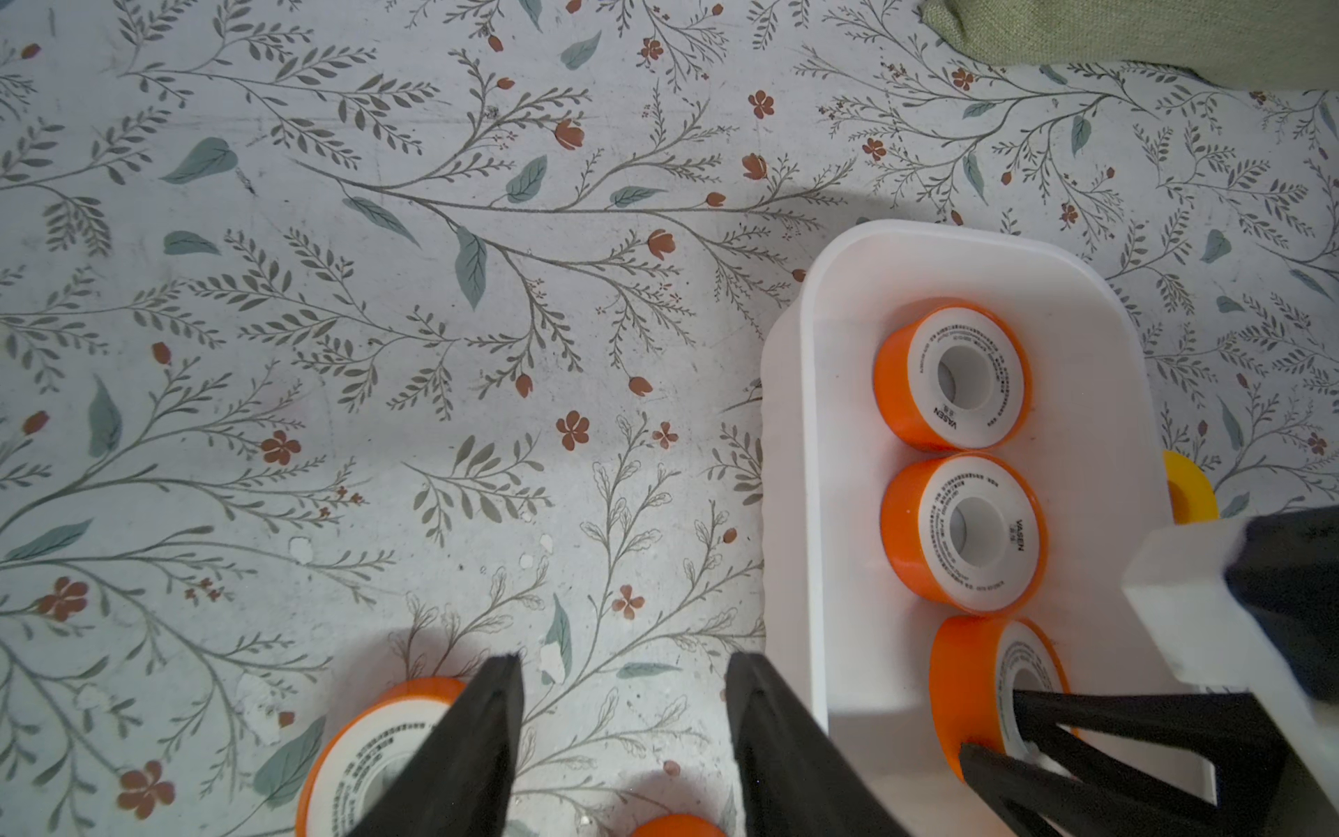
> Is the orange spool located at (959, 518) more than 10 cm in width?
Nope
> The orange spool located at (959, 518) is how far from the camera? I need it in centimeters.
The camera is 22.9 cm from the orange spool located at (959, 518).
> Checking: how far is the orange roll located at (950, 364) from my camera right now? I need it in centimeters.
Close to 24.0 cm.
